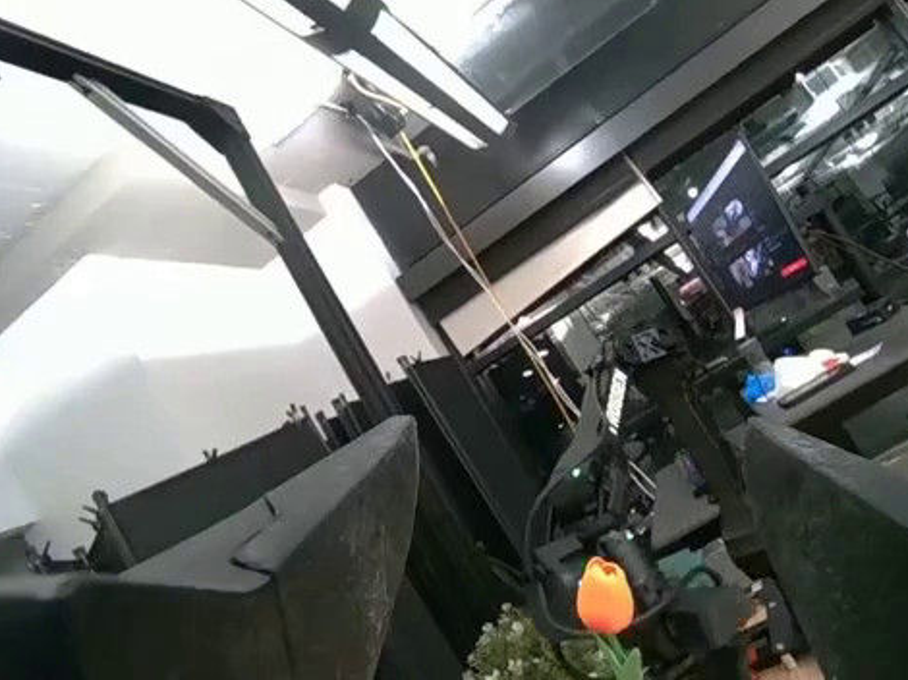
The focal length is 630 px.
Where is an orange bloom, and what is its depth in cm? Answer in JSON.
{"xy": [603, 599], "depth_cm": 49.9}
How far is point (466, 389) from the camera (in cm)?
333.0
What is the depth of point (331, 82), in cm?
298.1
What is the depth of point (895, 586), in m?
0.07
